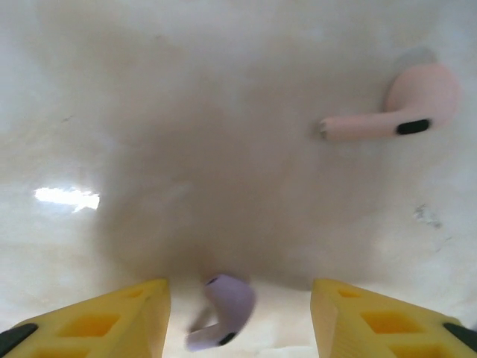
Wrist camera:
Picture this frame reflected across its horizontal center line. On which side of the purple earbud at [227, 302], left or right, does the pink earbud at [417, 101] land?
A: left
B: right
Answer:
B
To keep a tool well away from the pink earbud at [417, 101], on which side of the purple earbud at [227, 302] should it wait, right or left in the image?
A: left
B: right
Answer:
A
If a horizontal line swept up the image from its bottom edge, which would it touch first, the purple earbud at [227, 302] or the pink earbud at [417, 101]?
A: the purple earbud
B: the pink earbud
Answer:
A
